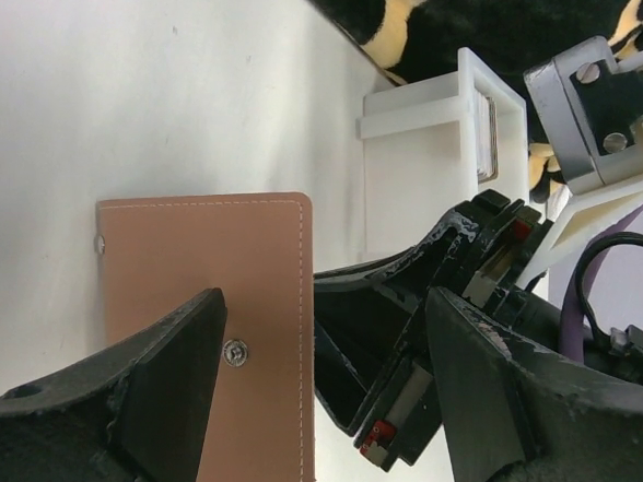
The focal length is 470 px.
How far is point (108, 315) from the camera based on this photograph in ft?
0.552

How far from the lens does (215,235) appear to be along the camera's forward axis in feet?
0.498

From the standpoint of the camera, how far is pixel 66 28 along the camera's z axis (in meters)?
0.171

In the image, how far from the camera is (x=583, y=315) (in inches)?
5.91

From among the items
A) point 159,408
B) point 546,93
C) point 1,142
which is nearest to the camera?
point 159,408

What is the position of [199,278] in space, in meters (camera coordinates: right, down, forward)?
(-0.039, 0.012, 0.154)

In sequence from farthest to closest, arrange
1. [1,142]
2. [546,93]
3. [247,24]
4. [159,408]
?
[247,24], [1,142], [546,93], [159,408]

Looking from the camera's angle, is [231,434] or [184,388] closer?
[184,388]

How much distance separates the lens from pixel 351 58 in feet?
1.030

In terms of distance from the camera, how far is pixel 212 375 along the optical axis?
13.0 cm

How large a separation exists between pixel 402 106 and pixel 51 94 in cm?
20.1

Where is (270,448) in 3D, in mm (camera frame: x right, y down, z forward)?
(-16, 66, 149)

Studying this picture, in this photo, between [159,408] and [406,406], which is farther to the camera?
[406,406]

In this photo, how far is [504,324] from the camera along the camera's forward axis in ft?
0.429

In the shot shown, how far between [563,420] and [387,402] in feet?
0.357

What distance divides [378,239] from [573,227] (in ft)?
0.596

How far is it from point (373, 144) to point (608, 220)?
20.0 centimetres

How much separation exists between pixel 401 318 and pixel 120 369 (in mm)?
112

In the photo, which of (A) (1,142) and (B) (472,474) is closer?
(B) (472,474)

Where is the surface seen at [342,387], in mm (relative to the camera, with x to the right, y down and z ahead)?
(9, 60, 193)

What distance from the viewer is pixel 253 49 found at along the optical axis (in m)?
0.243

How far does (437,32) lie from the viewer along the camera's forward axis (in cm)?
34.7
